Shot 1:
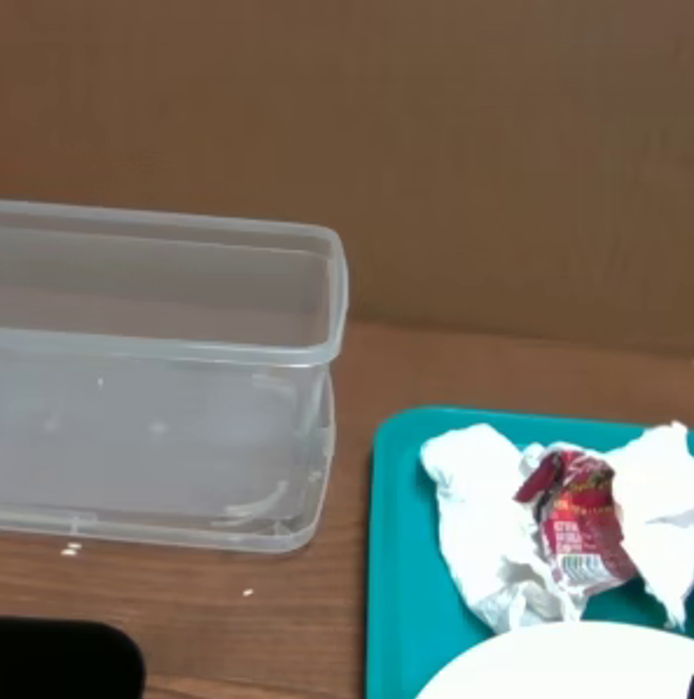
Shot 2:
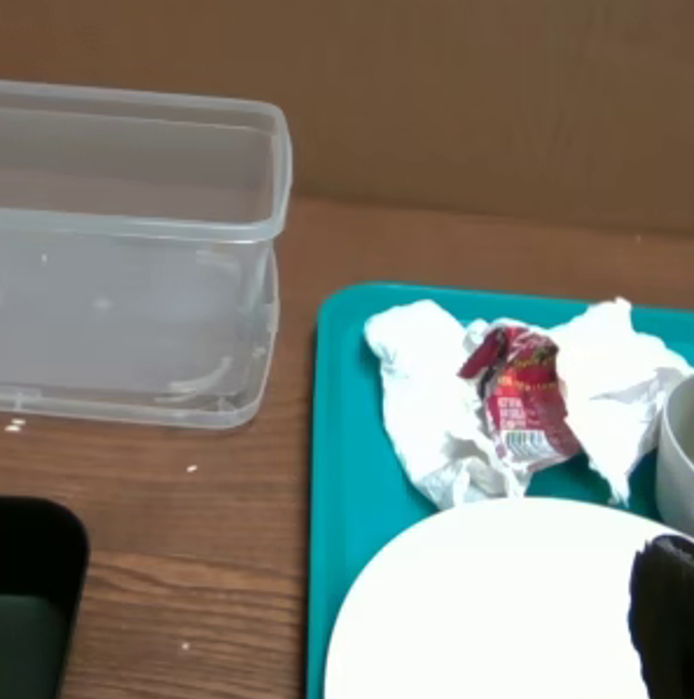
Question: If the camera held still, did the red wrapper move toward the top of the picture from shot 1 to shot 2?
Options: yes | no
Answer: yes

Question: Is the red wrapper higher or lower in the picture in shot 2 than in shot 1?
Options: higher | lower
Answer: higher

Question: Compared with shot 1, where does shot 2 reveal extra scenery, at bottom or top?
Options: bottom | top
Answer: bottom

